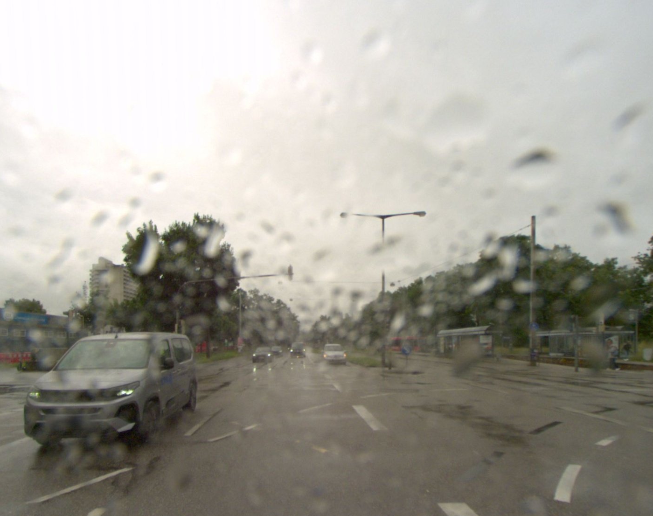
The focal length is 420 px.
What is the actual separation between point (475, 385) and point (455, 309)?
222 feet

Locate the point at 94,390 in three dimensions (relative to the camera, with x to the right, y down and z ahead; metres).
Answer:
(-3.35, 1.86, 5.59)

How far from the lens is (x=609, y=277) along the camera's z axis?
212ft

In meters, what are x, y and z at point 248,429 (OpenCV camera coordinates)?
(-1.54, 3.29, 7.68)

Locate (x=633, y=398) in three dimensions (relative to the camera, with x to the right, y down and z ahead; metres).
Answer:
(9.12, 4.24, 12.89)

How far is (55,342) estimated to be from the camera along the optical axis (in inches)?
2059

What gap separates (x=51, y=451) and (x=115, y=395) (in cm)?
158

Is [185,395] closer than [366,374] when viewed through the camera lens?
Yes

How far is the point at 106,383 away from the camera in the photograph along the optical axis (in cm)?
608

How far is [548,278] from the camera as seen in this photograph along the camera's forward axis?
7333 cm

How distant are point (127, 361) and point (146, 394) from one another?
2652mm

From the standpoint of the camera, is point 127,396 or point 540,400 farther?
point 540,400

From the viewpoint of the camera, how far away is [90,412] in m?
5.47

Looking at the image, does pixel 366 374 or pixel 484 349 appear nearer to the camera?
pixel 366 374

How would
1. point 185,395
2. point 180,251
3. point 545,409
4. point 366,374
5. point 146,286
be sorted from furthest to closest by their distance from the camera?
point 180,251 → point 146,286 → point 366,374 → point 545,409 → point 185,395

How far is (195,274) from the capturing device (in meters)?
33.5

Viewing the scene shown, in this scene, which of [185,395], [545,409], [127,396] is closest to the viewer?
[127,396]

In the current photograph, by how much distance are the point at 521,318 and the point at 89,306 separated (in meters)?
62.3

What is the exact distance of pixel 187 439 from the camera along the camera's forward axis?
6792 mm

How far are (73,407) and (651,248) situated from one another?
8642 cm

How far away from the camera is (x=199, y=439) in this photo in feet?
22.4

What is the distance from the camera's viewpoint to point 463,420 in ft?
28.7

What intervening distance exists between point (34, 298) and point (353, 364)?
66758 mm
